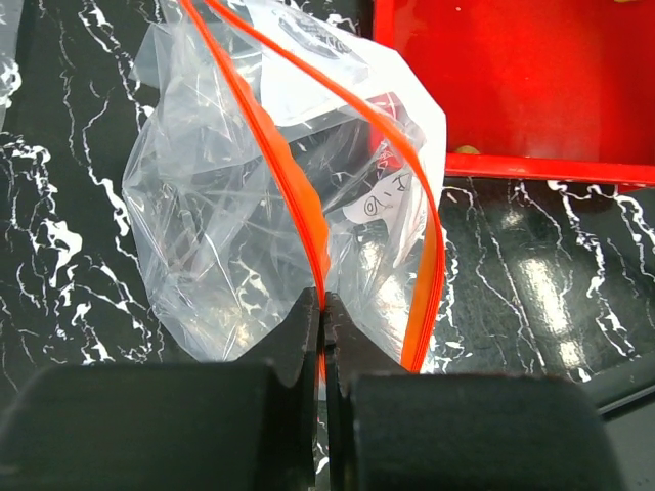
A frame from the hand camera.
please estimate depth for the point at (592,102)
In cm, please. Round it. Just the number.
36
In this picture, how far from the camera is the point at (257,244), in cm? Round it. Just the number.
20
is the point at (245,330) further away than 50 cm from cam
no
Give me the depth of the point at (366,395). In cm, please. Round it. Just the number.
4
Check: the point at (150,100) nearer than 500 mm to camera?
yes
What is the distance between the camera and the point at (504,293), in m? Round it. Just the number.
0.36
